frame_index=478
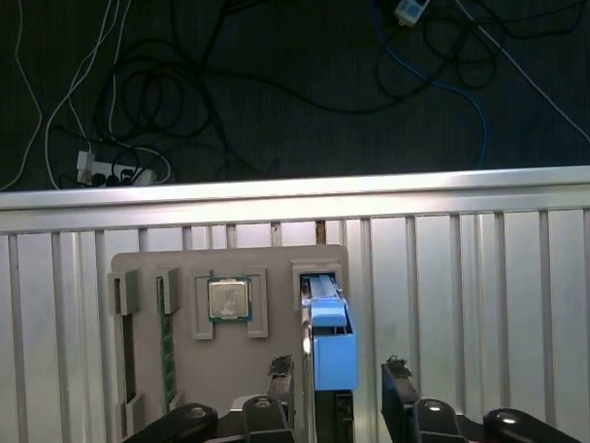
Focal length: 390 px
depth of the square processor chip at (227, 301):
32.2 cm
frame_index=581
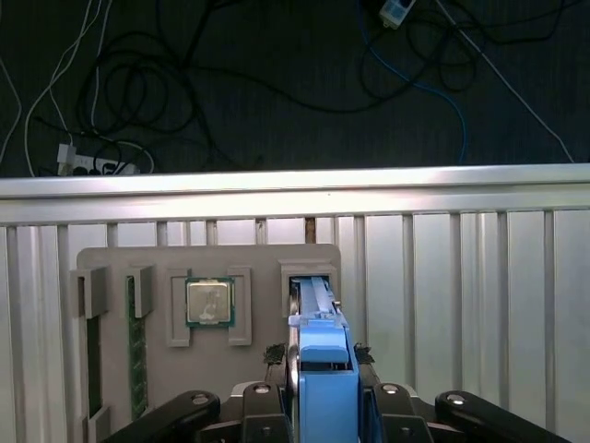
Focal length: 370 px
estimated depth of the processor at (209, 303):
27.4 cm
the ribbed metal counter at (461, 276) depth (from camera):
30.0 cm
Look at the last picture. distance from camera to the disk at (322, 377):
12.6 cm
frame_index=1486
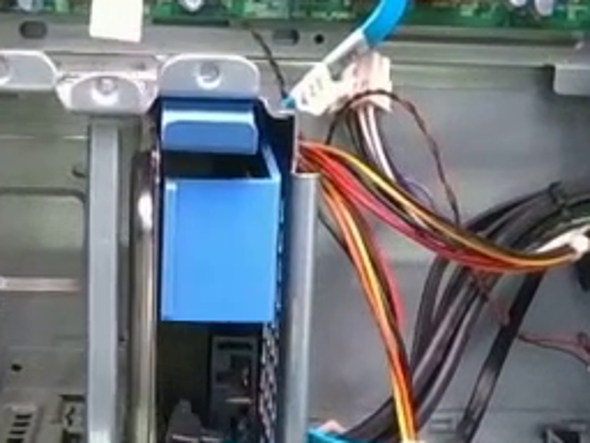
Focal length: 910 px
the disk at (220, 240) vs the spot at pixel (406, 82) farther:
the spot at pixel (406, 82)
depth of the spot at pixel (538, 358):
35.9 cm
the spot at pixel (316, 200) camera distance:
18.0 cm
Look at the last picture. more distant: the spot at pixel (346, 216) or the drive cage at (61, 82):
the spot at pixel (346, 216)
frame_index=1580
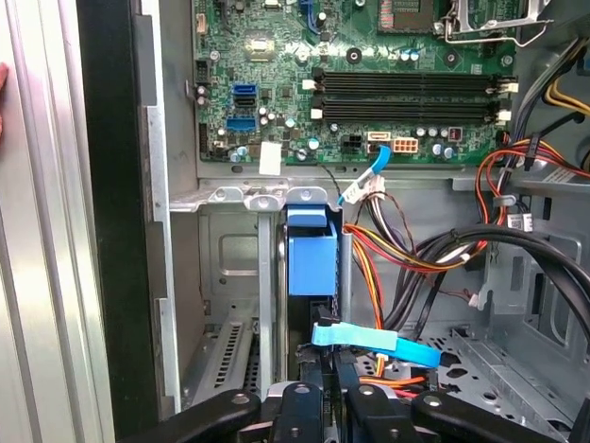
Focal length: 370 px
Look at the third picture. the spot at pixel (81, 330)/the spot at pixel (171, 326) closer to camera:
the spot at pixel (171, 326)
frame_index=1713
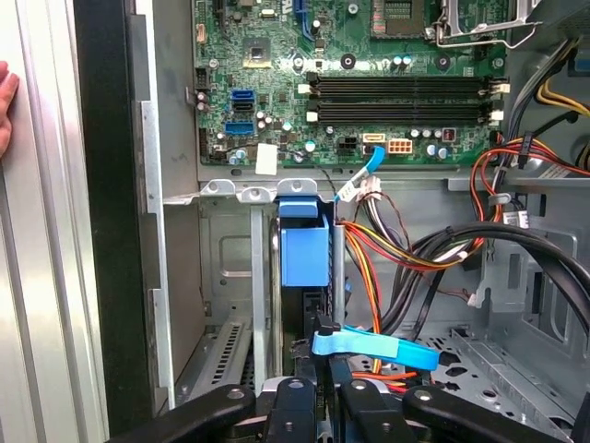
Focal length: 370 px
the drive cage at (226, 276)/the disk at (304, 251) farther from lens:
the drive cage
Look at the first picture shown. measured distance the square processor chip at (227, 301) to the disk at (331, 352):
15.9 cm
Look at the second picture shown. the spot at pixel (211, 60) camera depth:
109.2 cm
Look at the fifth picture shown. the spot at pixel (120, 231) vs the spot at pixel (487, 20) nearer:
the spot at pixel (120, 231)
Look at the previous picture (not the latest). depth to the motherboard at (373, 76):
29.0 cm
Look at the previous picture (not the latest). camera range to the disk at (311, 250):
16.6 cm
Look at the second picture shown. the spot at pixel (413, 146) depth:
112.4 cm
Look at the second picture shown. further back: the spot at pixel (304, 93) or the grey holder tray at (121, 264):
the spot at pixel (304, 93)
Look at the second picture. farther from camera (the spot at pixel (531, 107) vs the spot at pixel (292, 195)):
the spot at pixel (531, 107)
